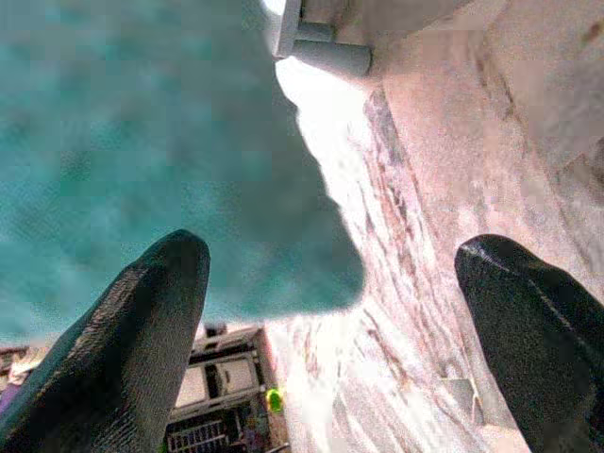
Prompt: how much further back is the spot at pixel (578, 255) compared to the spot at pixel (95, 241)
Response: Around 49.8 cm, I think.

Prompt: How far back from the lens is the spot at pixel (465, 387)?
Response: The spot at pixel (465, 387) sits about 83.9 cm away.

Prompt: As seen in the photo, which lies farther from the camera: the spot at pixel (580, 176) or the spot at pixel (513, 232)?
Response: The spot at pixel (513, 232), it's more distant.

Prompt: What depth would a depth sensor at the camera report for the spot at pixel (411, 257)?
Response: Estimated at 96.8 cm.

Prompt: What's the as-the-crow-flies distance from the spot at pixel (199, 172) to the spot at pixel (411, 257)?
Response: Estimated: 90.3 cm.

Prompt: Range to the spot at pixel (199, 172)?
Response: About 12.7 cm.

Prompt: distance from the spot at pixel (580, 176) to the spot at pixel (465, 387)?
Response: Close to 50.9 cm.

